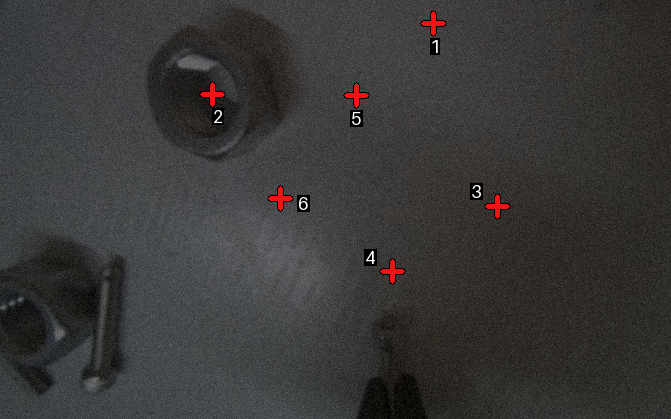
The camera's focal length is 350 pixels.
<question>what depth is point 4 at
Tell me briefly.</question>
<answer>About 9.0cm.</answer>
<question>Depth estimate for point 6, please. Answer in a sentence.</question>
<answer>Its depth is about 9.2cm.</answer>
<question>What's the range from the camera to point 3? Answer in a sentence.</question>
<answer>I'd say 7.9cm.</answer>
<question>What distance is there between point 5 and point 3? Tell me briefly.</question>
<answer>About 4.2cm.</answer>
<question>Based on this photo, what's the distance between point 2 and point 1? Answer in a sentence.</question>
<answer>My estimate is 5.4cm.</answer>
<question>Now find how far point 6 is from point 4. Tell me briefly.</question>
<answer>Approximately 3.4cm.</answer>
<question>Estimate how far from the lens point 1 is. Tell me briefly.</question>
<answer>Approximately 7.3cm.</answer>
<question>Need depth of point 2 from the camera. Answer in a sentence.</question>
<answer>The camera is 8.9cm from point 2.</answer>
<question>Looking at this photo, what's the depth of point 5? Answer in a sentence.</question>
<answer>The camera is 8.1cm from point 5.</answer>
